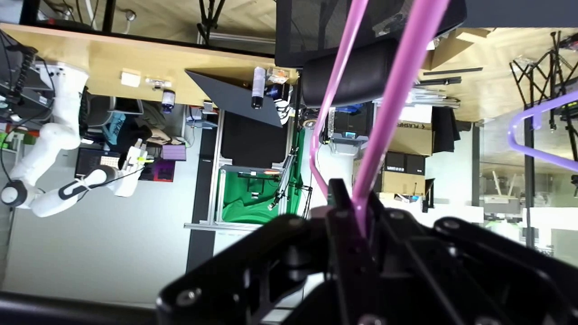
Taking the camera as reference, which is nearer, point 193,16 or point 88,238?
point 193,16

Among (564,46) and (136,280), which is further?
(136,280)

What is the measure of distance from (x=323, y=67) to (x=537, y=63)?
2795 millimetres

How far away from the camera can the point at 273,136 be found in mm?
2655

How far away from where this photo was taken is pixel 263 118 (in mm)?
2004

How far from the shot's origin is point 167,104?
191.8cm

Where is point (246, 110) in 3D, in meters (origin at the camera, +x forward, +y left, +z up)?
(1.896, 0.252, 0.309)

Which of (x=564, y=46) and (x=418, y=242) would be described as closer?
(x=418, y=242)

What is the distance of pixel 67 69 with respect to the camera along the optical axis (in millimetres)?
1636

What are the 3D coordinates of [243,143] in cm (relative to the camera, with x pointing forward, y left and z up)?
(264.8, 37.8, 16.8)

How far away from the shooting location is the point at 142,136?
3.474 m

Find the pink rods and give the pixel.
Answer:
[398, 90]

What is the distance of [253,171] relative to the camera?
9.557 ft

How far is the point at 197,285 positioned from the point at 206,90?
179.8 cm

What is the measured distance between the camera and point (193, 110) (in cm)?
377.4

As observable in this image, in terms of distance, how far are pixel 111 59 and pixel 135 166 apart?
51.3 cm

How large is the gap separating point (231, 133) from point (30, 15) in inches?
57.41

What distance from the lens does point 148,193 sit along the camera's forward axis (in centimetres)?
405.8
